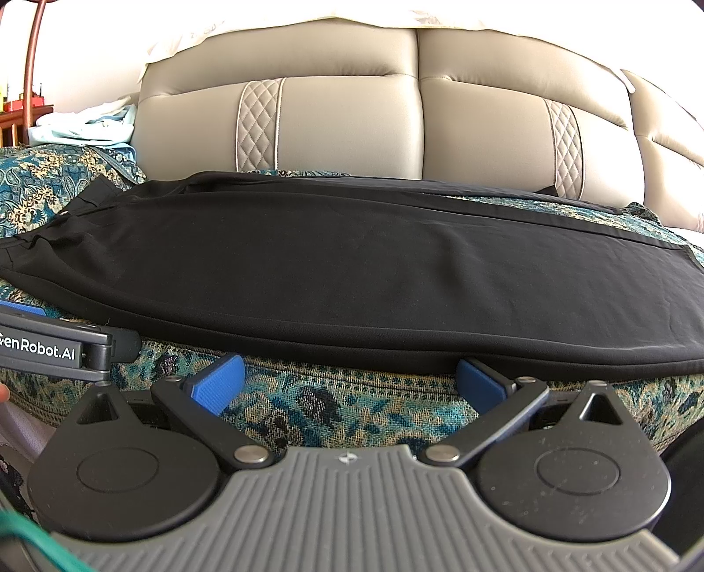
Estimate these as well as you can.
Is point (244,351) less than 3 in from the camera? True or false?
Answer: false
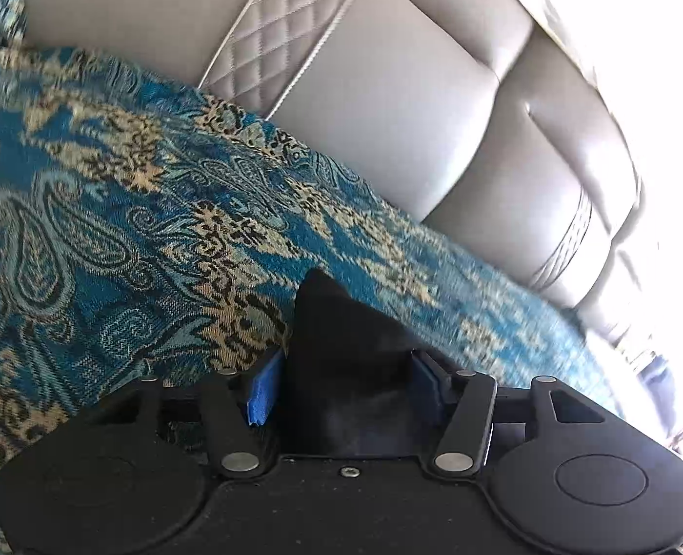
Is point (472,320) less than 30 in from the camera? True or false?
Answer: true
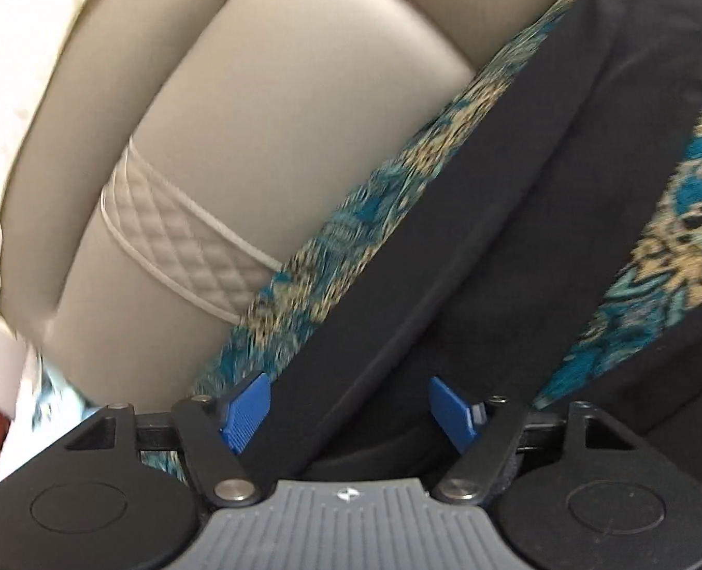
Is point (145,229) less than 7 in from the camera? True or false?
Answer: false
